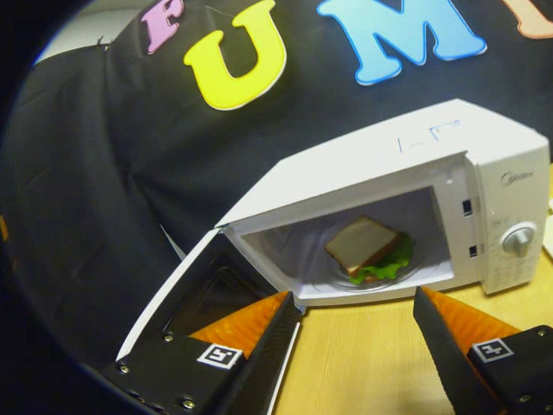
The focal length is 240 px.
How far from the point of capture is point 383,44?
0.355m

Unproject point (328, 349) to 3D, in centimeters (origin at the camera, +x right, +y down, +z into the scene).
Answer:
(6.2, 26.2, 31.6)

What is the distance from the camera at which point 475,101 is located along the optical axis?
12.67 inches

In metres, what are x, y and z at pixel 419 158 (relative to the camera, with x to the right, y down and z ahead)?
(0.133, -0.054, 0.189)

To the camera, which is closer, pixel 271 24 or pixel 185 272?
pixel 185 272

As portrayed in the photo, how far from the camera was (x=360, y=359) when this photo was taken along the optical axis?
0.267 meters

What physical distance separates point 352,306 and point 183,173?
2.027ft

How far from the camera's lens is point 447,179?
0.574 ft

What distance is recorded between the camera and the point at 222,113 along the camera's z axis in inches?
22.66

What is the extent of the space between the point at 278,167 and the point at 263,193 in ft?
0.481

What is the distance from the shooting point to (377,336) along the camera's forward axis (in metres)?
0.287

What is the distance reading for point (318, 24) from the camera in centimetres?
38.0

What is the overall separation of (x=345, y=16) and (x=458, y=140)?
1.455 feet

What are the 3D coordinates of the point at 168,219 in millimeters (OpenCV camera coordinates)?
(-370, 47, 739)

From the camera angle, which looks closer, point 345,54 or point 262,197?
point 262,197

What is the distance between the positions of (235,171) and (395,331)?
0.560 meters

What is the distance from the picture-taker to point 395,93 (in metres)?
0.399

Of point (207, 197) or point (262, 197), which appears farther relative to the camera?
point (207, 197)

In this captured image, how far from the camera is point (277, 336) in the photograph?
11.3 cm

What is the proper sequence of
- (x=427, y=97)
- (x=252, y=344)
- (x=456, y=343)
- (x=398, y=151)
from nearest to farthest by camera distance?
(x=456, y=343) → (x=252, y=344) → (x=398, y=151) → (x=427, y=97)

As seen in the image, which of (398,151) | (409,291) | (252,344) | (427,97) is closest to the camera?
(252,344)

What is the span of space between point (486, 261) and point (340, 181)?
0.693ft

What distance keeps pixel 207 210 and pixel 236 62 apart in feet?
1.613
